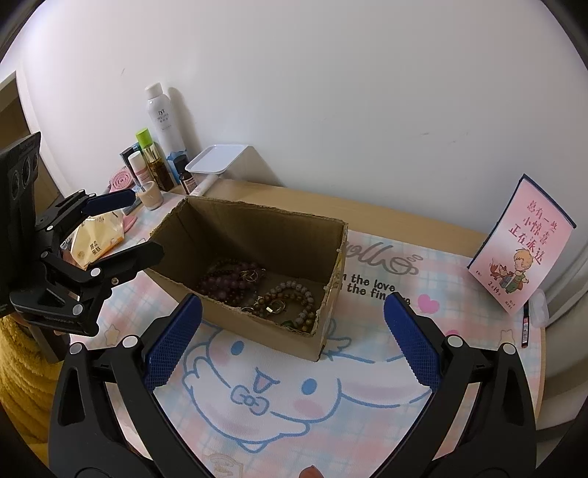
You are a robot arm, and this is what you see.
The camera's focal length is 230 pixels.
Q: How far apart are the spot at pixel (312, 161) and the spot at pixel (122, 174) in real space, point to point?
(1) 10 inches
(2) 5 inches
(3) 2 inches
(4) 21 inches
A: 4
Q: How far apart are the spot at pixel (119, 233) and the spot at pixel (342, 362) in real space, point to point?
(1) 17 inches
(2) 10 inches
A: 1
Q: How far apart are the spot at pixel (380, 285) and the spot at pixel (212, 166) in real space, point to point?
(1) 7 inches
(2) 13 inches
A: 2
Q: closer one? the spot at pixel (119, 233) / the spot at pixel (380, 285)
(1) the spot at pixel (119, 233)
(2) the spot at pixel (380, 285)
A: 2
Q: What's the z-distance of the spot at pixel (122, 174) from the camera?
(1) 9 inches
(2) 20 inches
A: 2
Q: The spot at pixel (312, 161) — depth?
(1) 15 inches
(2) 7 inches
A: 1
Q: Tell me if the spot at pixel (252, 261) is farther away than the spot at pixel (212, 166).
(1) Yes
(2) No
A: 2
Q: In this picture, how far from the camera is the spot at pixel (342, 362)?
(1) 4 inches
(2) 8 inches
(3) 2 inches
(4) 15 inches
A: 2
